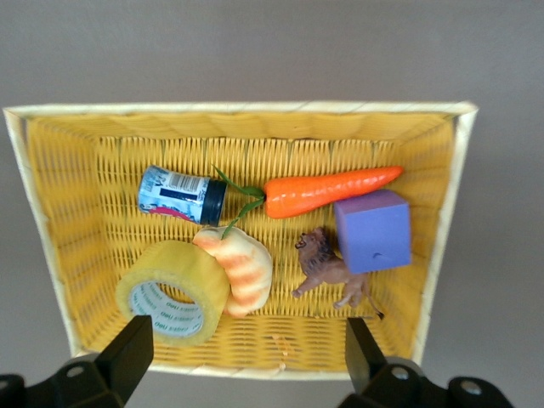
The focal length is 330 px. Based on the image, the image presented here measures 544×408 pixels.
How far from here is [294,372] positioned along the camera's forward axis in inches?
14.31

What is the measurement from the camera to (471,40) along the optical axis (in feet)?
1.002

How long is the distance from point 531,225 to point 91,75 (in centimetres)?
49.5

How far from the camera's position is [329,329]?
1.294 ft

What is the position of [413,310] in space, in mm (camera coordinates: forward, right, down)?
(338, 144, 109)

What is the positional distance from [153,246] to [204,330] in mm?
106

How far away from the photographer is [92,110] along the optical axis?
0.271m

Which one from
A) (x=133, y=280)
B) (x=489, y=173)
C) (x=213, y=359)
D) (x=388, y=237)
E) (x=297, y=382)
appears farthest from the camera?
(x=297, y=382)

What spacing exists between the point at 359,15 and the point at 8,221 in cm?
44.0

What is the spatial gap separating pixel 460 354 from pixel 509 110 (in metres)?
0.307

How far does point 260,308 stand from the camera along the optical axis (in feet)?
1.328

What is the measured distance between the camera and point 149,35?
0.310 m

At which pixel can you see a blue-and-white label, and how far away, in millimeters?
(178, 194), 311 millimeters

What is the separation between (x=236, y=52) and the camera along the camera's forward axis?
31.3 cm

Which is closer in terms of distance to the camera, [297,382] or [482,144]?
[482,144]

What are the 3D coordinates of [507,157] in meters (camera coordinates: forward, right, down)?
(0.341, 0.244, -0.050)

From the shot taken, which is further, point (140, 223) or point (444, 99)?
point (140, 223)

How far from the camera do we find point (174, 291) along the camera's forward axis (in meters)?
0.402
